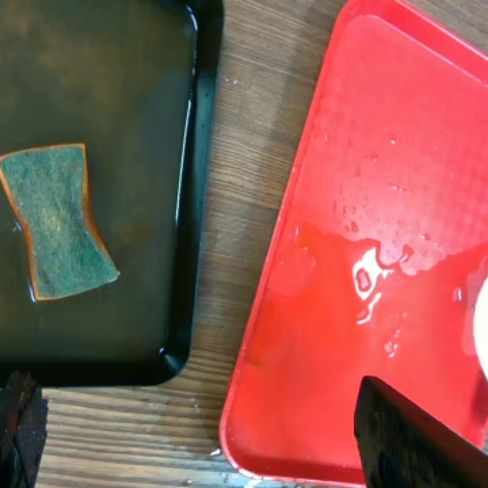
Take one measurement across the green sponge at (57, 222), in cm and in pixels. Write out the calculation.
Actual span ≈ 9.0 cm
Edge pixels: (37, 148), (76, 292)
Span in pixels = √((76 - 37)² + (292 - 148)²) = 149 px
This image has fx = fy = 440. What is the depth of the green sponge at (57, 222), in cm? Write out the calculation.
Distance from the camera = focal length × actual span / span in pixels = 440 × 9.0 / 149 = 26.6 cm
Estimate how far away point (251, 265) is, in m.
0.347
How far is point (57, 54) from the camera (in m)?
0.282
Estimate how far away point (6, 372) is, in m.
0.277
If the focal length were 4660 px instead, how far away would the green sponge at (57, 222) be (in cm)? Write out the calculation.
Distance from the camera = focal length × actual span / span in pixels = 4660 × 9.0 / 149 = 281.5 cm
